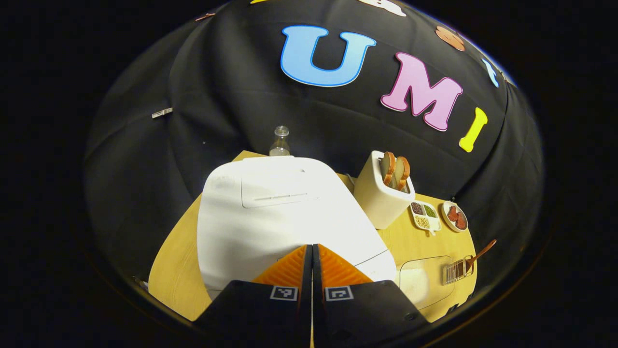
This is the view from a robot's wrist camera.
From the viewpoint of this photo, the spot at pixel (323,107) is 46 centimeters away.
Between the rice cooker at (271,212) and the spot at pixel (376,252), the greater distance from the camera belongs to the rice cooker at (271,212).
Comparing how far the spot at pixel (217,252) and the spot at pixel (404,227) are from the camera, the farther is the spot at pixel (404,227).
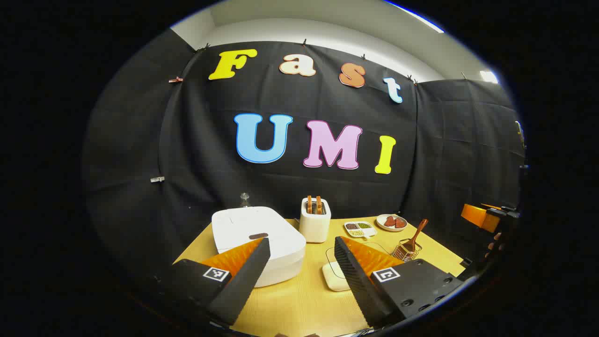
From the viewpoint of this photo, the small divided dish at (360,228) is 66 centimeters away.
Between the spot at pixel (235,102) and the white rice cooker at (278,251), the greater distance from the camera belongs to the spot at pixel (235,102).
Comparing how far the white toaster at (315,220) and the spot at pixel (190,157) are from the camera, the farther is the spot at pixel (190,157).
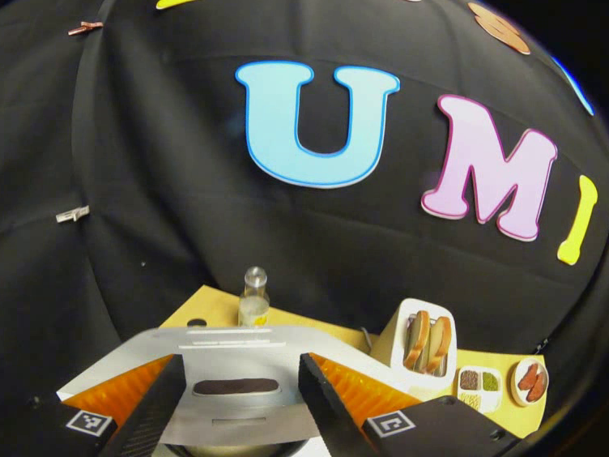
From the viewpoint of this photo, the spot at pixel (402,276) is 54 centimeters away.
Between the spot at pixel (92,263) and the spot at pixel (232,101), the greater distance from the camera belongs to the spot at pixel (92,263).
